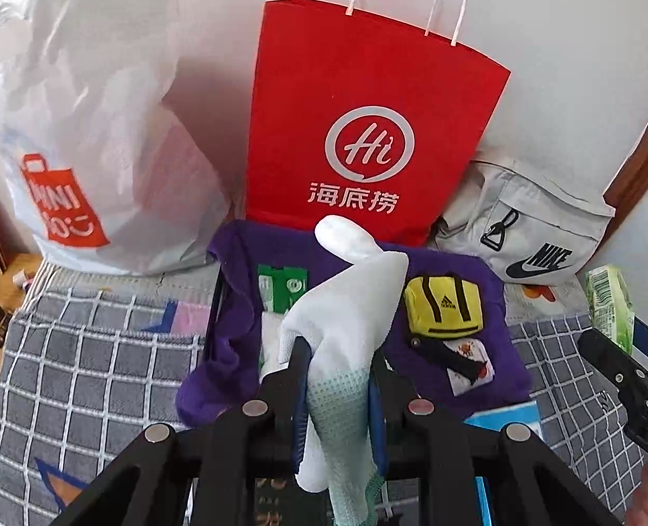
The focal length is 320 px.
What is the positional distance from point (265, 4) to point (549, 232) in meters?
0.44

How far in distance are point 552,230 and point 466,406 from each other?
27.6cm

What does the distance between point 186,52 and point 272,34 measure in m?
0.16

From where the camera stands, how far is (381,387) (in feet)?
0.28

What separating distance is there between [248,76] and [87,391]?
1.228 ft

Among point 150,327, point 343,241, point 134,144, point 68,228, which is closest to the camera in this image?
point 343,241

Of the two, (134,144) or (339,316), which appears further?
(134,144)

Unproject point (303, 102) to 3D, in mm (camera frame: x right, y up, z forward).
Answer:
(-19, 138, 252)

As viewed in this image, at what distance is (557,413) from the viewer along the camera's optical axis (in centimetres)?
30.1

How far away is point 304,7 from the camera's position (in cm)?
18.7

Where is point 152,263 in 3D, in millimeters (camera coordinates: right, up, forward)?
(-177, 0, 296)

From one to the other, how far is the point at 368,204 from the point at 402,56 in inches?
6.48

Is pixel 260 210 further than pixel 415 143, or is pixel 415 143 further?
pixel 260 210

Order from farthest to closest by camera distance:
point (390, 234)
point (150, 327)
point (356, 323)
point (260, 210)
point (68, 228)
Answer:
point (390, 234)
point (260, 210)
point (150, 327)
point (68, 228)
point (356, 323)

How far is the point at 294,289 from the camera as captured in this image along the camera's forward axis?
346 millimetres

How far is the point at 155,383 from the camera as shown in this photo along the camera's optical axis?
0.829ft

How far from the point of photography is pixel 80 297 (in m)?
0.28

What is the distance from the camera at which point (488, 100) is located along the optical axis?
249 millimetres

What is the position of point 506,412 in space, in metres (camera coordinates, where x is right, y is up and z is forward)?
(0.171, -0.140, 0.242)

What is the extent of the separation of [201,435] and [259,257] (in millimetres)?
293

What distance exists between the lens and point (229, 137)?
37.0 cm

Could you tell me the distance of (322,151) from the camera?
11.50 inches

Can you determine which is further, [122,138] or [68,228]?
[68,228]
